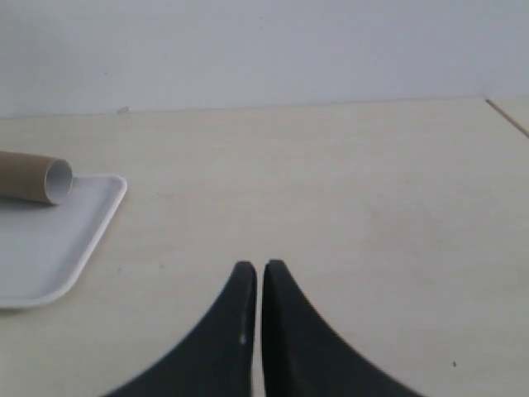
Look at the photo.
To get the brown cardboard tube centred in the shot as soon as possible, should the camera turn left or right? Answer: left
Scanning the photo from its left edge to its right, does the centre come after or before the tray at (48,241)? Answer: after
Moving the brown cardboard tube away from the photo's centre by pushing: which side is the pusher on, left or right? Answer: right
